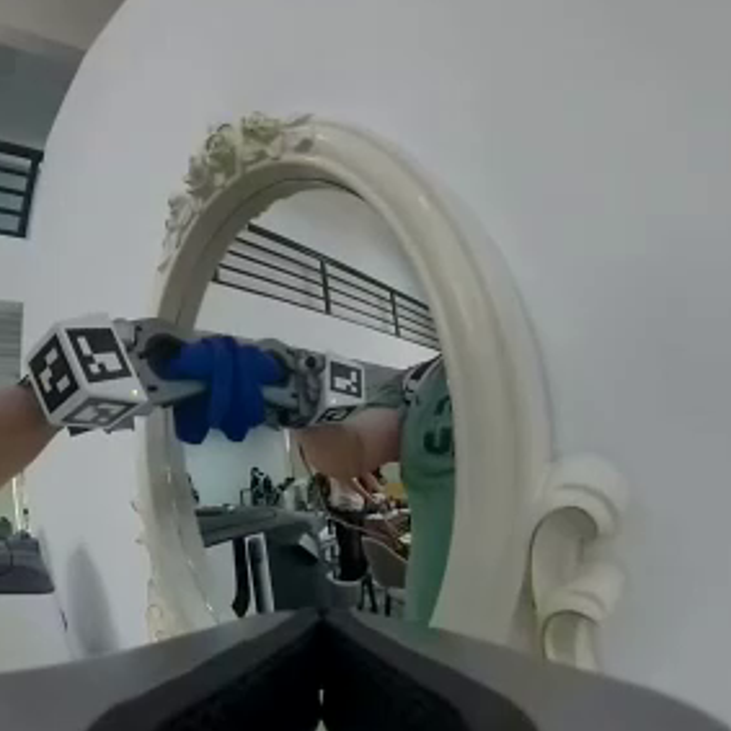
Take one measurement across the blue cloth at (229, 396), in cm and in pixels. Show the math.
True size ≈ 12.1 cm
Edges: (214, 336), (240, 438)
Size in the image = √((240 - 214)² + (438 - 336)²) = 105 px
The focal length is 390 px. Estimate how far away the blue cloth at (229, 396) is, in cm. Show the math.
Distance from the camera = focal length × true size / size in the image = 390 × 12.1 / 105 = 44.9 cm
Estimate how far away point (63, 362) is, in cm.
27.6
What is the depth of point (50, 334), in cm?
27.5
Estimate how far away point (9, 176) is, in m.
2.23
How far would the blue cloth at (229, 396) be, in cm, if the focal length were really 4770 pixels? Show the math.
Distance from the camera = focal length × true size / size in the image = 4770 × 12.1 / 105 = 549.7 cm
